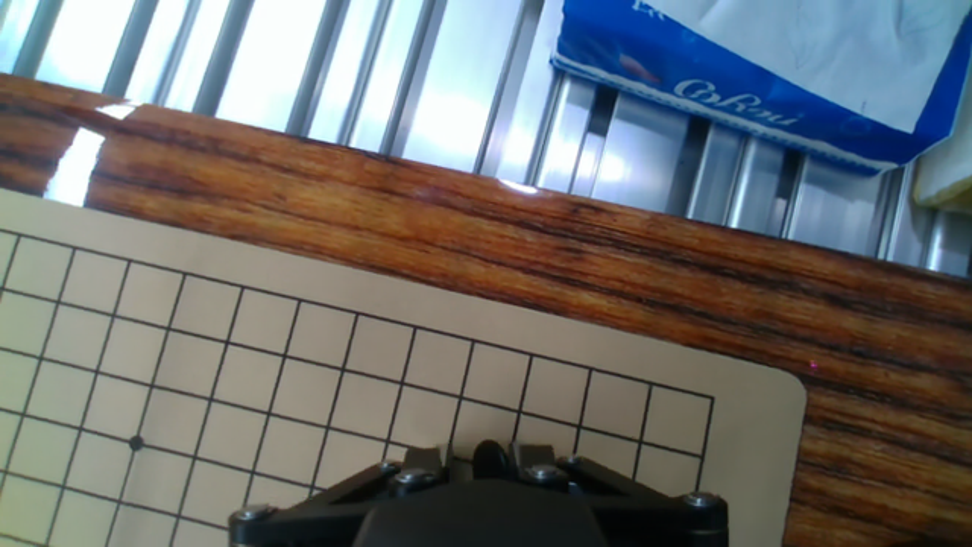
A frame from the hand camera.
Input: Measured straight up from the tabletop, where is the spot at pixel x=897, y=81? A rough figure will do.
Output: 2 in
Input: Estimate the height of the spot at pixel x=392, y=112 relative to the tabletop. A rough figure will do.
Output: 0 in
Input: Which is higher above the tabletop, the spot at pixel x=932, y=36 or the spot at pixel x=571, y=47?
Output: The spot at pixel x=932, y=36
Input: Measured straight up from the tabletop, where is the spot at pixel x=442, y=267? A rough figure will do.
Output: 0 in
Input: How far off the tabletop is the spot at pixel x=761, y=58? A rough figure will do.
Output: 2 in
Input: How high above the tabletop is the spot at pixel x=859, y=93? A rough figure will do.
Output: 2 in
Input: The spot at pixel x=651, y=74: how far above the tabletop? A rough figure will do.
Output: 1 in
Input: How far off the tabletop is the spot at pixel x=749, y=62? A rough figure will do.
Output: 2 in
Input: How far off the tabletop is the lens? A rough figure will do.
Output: 11 in
